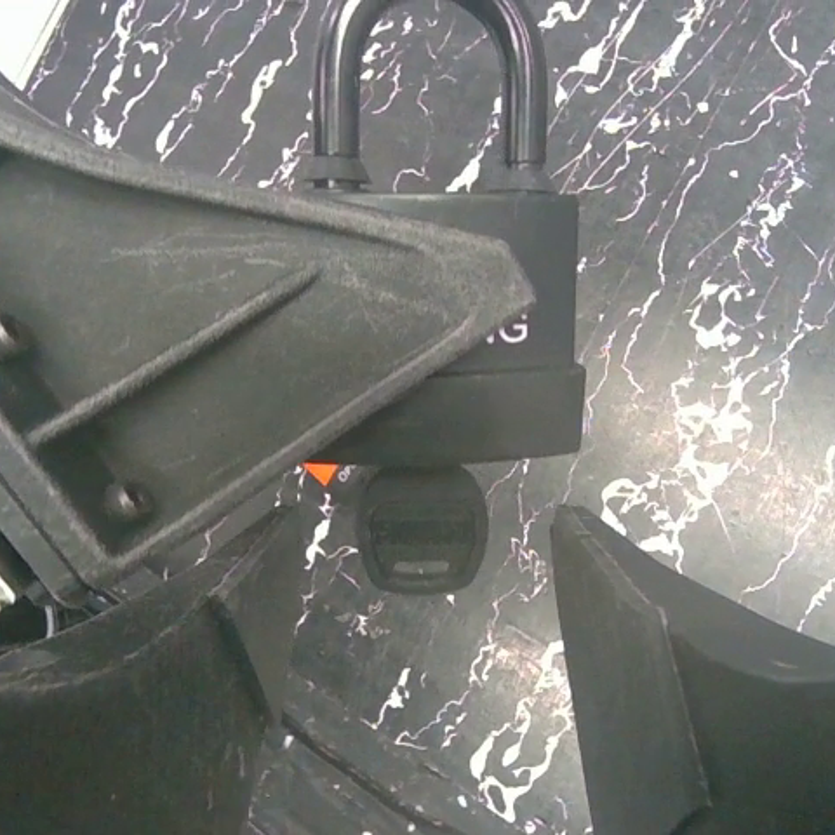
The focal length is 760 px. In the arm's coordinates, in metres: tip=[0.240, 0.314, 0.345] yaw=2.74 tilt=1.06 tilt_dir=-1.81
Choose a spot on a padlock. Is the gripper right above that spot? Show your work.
Padlock: at (494, 409)
Spot straight below the gripper: (428, 521)
Gap right in the picture ≈ 0.016 m
Gap up in the picture ≈ 0.019 m
Picture right, in the arm's axes = (cos(yaw), sin(yaw)) = (cos(2.74), sin(2.74)) = (-0.920, 0.391)
Picture up, in the arm's axes = (-sin(yaw), cos(yaw)) = (-0.391, -0.920)
Move = gap right * picture right + gap up * picture up = 0.016 * (-0.920, 0.391) + 0.019 * (-0.391, -0.920) = (-0.022, -0.011) m
Target = tip + move = (0.240, 0.314) + (-0.022, -0.011) = (0.218, 0.303) m
Length of the move = sqrt((-0.022)^2 + (-0.011)^2) = 0.025 m
Lined up (within 0.02 m)? 0.025 >= 0.02, so no
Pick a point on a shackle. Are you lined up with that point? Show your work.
Shackle: at (336, 169)
Spot straight below the gripper: (428, 521)
Gap right in the picture ≈ -0.007 m
Gap up in the picture ≈ 0.059 m
Picture right, in the arm's axes = (cos(yaw), sin(yaw)) = (cos(2.74), sin(2.74)) = (-0.920, 0.391)
Picture up, in the arm's axes = (-sin(yaw), cos(yaw)) = (-0.391, -0.920)
Move = gap right * picture right + gap up * picture up = -0.007 * (-0.920, 0.391) + 0.059 * (-0.391, -0.920) = (-0.017, -0.057) m
Target = tip + move = (0.240, 0.314) + (-0.017, -0.057) = (0.223, 0.257) m
Length of the move = sqrt((-0.017)^2 + (-0.057)^2) = 0.059 m
Lined up (within 0.02 m)? 0.059 >= 0.02, so no
